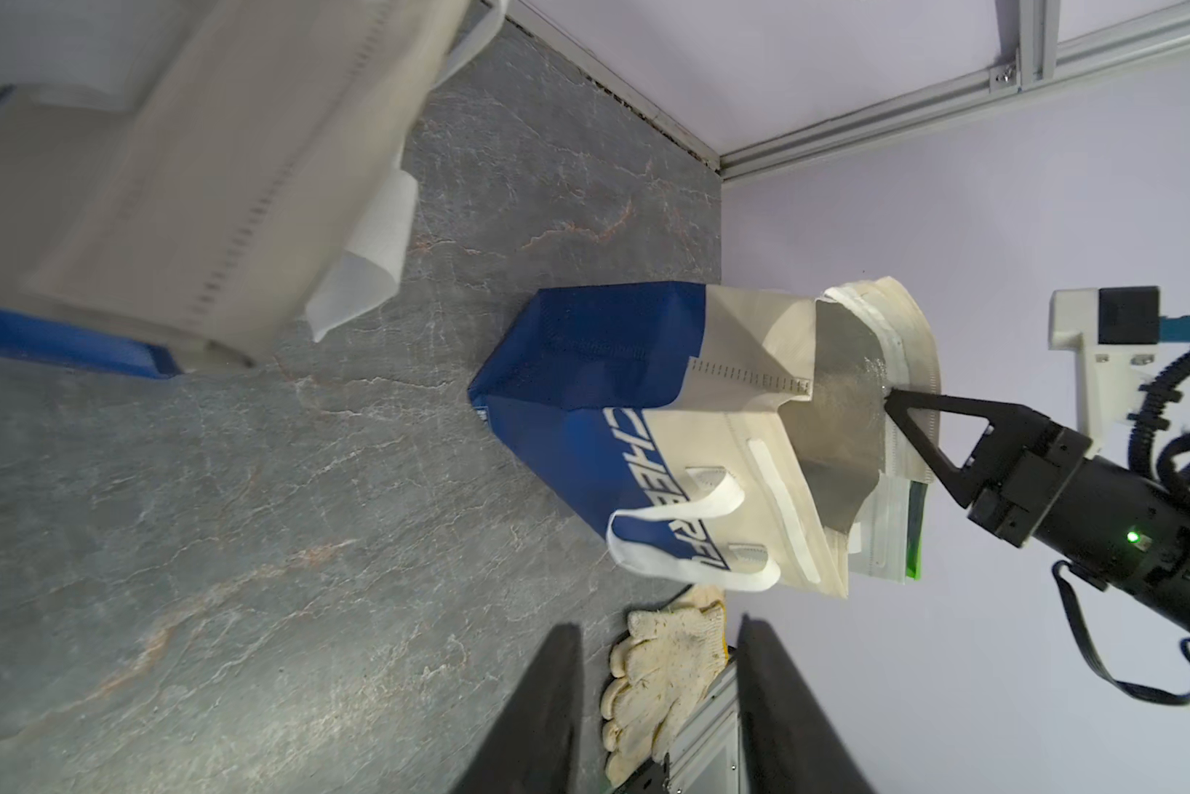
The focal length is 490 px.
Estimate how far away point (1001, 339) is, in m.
0.589
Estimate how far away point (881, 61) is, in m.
0.560
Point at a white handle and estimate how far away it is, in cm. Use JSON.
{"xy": [638, 557], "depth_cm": 31.2}
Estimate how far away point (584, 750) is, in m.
0.492
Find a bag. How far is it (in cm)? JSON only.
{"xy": [686, 426], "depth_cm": 25.6}
